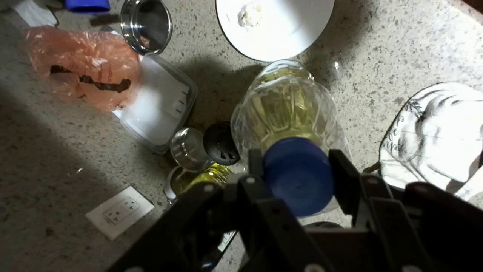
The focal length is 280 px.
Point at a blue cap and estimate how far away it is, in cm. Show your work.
Position in the image: (298, 185)
Opposite edges: (271, 146), (328, 203)
Apparent span = √((328 - 271)² + (203 - 146)²) = 81 px
Actual span ≈ 4.5 cm
Distance = focal length × actual span / apparent span = 280 × 4.5 / 81 = 15.6 cm
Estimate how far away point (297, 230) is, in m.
0.087
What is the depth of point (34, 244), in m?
0.427
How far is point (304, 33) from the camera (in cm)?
50.7
